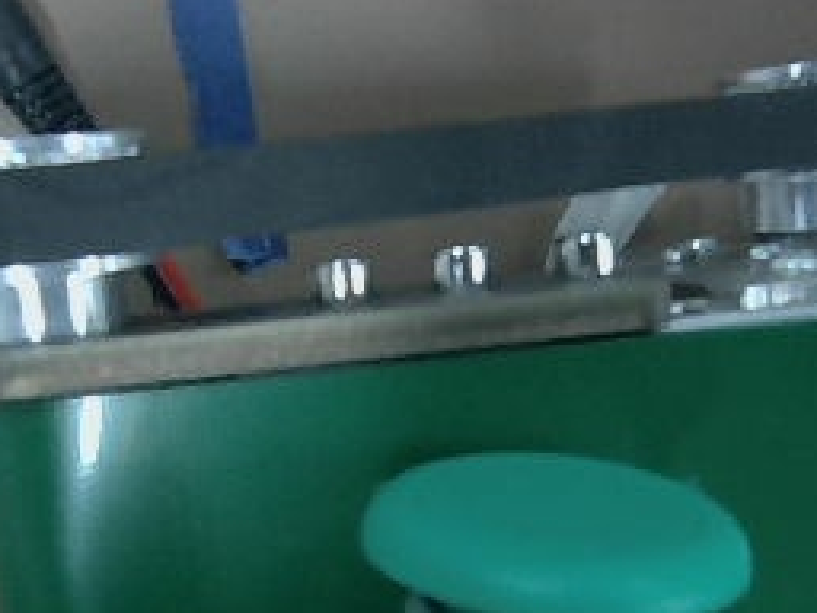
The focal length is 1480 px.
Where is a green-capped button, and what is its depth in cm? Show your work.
Location: (531, 537)
Edge pixels: (366, 519), (749, 565)
Apparent size = √((749 - 366)² + (565 - 519)²) = 386 px
Actual size ≈ 4.3 cm
Depth = focal length × actual size / apparent size = 1480 × 4.3 / 386 = 16.5 cm
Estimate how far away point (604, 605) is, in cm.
15.9
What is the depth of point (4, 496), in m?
0.18
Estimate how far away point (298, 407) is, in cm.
18.0
